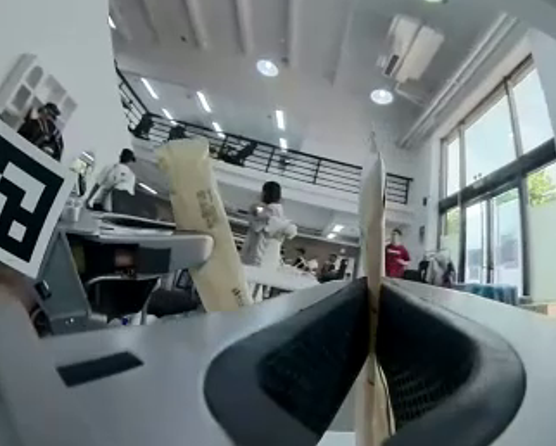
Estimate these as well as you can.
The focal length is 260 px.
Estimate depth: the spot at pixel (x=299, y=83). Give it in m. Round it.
Roughly 6.8 m.

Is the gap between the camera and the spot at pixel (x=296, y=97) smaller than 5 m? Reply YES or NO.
NO

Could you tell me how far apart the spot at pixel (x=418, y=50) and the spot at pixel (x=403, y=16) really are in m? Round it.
0.8 m or so.

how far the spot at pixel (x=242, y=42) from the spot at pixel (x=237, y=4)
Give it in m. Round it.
Around 1.2 m.

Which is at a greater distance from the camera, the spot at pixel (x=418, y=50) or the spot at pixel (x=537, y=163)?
Probably the spot at pixel (x=418, y=50).

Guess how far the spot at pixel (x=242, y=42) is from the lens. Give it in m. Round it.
Roughly 6.3 m from the viewpoint.

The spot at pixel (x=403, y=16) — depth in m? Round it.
3.3 m from the camera.

